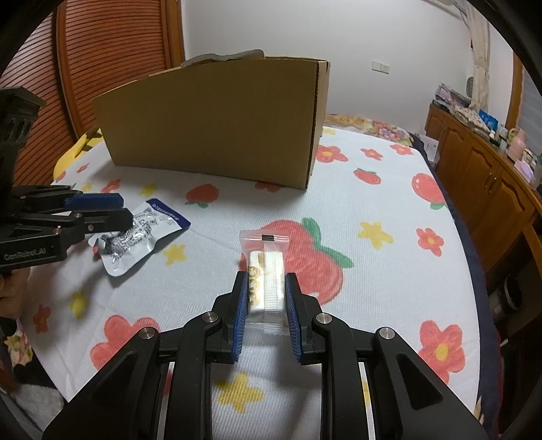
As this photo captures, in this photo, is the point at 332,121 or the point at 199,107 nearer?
the point at 199,107

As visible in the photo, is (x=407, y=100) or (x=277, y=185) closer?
(x=277, y=185)

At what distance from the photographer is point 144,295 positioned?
0.12 meters

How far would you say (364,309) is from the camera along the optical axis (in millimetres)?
117

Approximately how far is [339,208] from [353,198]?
0.02 metres

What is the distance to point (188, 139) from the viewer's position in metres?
0.20

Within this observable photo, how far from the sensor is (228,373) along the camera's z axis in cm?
9.4

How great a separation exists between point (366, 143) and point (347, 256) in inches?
9.26

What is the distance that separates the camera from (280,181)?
0.666 ft

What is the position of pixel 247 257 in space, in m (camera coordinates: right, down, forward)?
(-0.011, 0.020, 0.128)

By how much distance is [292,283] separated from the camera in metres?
0.10

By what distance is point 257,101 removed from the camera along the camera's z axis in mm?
148

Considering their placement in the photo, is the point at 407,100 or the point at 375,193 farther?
the point at 407,100

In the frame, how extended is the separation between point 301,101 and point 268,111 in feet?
0.09

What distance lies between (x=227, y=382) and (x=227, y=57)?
0.22 meters

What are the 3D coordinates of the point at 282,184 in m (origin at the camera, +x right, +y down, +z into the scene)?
(0.017, -0.039, 0.206)

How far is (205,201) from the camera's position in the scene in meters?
0.20

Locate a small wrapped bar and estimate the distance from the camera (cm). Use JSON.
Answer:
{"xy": [266, 271], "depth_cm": 11.7}
